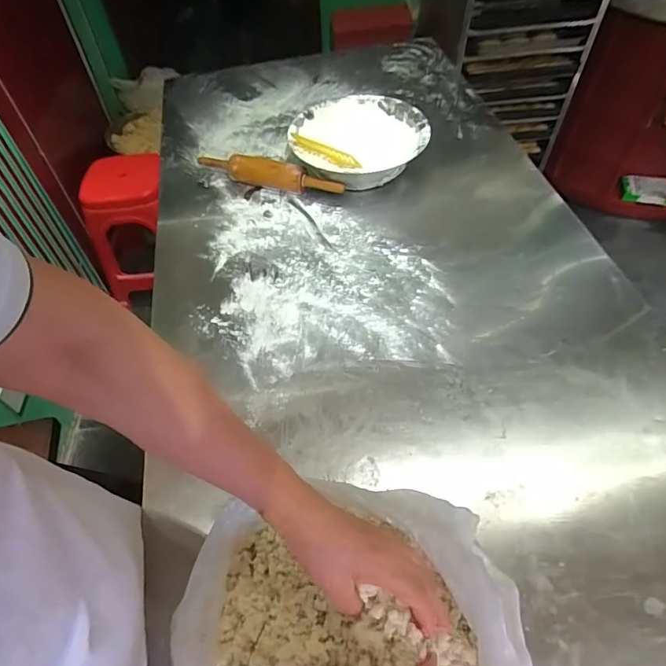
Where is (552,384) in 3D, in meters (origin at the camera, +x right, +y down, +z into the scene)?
(0.310, 0.075, 0.650)

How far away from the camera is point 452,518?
1.310 feet

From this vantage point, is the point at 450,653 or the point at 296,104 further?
the point at 296,104

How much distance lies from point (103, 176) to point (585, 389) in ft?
5.580

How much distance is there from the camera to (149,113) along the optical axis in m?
2.152

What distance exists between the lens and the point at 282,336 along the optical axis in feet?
2.378

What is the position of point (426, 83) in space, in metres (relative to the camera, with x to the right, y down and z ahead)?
(0.248, -0.666, 1.263)

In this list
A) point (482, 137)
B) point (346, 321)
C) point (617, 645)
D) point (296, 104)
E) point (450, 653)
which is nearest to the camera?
point (450, 653)

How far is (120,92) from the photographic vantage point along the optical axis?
2267 millimetres

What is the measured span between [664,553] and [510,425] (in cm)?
21.0

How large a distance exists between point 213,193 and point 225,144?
18.8 centimetres

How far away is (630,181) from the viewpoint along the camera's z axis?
199.1 centimetres

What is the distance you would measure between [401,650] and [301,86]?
1371mm

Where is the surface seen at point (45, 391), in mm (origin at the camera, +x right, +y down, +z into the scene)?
(-213, 43, 320)

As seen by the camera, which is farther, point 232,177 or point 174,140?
point 174,140

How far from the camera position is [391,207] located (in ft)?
3.057

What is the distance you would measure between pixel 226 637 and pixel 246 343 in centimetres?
41.2

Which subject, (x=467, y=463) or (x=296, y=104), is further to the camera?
(x=296, y=104)

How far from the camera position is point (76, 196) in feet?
5.409

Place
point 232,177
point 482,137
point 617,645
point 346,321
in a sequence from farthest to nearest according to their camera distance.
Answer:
point 482,137, point 232,177, point 346,321, point 617,645

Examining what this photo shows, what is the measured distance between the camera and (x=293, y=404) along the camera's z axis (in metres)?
0.644

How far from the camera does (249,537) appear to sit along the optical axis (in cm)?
46.9

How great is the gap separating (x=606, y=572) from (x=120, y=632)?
0.504 metres
